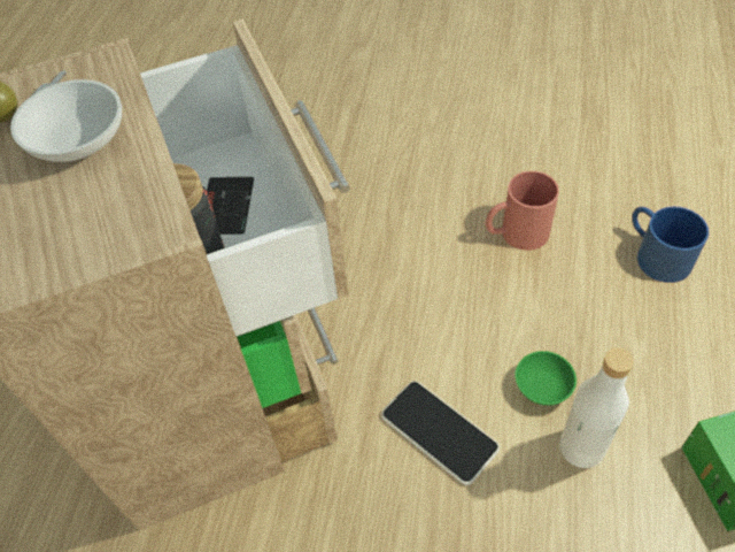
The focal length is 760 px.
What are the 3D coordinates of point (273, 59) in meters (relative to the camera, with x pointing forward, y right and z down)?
(1.537, -0.189, -0.436)

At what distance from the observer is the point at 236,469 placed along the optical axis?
3.146 ft

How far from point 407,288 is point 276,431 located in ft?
1.12

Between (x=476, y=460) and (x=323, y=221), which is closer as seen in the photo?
(x=323, y=221)

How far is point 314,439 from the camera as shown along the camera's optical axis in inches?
39.71

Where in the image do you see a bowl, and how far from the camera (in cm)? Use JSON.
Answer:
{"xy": [546, 377], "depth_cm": 107.8}

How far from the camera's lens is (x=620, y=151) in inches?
52.58

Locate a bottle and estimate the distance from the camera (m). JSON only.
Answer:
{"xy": [597, 412], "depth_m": 0.885}

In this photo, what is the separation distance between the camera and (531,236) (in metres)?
1.19

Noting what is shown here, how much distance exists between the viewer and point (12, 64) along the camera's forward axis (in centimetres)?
157.2

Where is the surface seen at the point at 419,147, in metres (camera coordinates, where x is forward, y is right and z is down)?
(1.367, 0.094, -0.229)

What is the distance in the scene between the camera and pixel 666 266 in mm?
1137

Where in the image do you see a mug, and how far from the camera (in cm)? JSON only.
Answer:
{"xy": [674, 234], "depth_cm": 119.2}

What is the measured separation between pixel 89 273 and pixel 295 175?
210mm

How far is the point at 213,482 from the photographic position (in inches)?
37.82

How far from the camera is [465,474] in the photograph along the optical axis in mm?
996

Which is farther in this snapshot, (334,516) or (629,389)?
(629,389)

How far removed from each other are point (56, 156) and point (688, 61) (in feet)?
4.05

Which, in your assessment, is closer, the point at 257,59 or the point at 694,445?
the point at 257,59

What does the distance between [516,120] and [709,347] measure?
53.7cm
